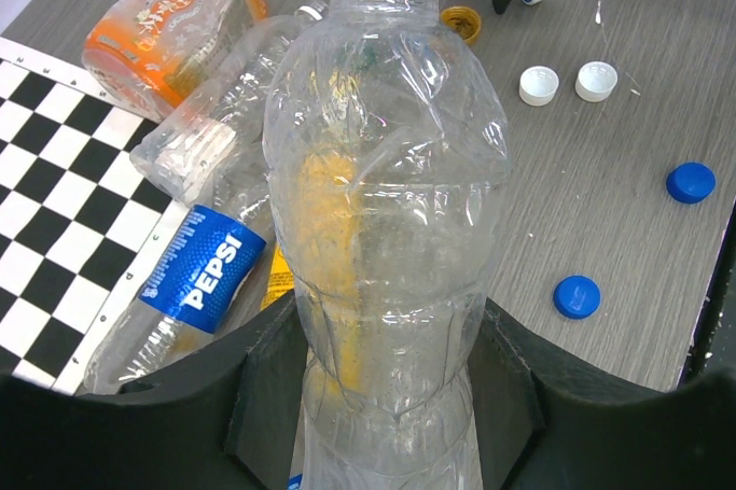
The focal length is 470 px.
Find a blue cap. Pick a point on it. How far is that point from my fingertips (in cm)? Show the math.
Where the fingertips would meet: pixel (383, 300), depth ≈ 14.9 cm
Blue cap: pixel (575, 296), depth ≈ 32.5 cm
Ahead = object depth − fingertip depth = 32.5 − 14.9 = 17.6 cm
Right of the fingertips ≈ 13.1 cm
Down from the fingertips ≈ 1.9 cm
Straight-line distance = √(ahead² + right² + down²) = √(17.6² + 13.1² + 1.9²) = 22.0 cm
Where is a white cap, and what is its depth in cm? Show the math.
Pixel: (537, 78)
Edges: (539, 66), (539, 106)
Apparent size = 106 − 66 = 40 px
True size ≈ 3.4 cm
Depth = focal length × true size / apparent size = 470 × 3.4 / 40 = 40.0 cm
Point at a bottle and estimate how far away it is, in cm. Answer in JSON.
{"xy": [385, 123], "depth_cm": 9.1}
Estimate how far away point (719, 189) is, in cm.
35.4
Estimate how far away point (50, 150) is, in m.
0.425
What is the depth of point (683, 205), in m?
0.352
